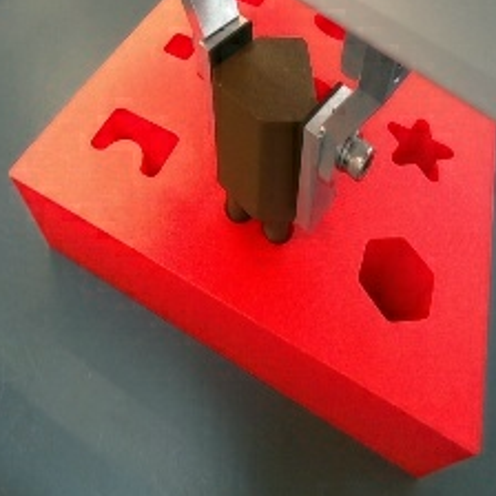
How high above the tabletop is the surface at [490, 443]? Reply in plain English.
The surface at [490, 443] is 0.0 cm above the tabletop.
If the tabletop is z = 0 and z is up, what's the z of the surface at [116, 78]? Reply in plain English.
Measured up from the tabletop, the surface at [116, 78] is at 4.8 cm.
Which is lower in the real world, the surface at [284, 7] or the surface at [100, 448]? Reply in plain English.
The one that's lower is the surface at [100, 448].
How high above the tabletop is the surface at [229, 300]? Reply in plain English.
Relative to the tabletop, the height of the surface at [229, 300] is 4.9 cm.
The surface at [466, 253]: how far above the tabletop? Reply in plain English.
Measured up from the tabletop, the surface at [466, 253] is at 5.0 cm.
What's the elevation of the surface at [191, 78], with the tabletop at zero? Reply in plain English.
Relative to the tabletop, the height of the surface at [191, 78] is 4.8 cm.
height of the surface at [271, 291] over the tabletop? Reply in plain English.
The surface at [271, 291] is 4.9 cm above the tabletop.
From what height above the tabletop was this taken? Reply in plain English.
The camera is 18.1 cm above the tabletop.
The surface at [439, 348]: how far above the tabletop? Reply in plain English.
Measured up from the tabletop, the surface at [439, 348] is at 5.0 cm.
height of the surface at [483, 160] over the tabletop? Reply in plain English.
Measured up from the tabletop, the surface at [483, 160] is at 4.9 cm.
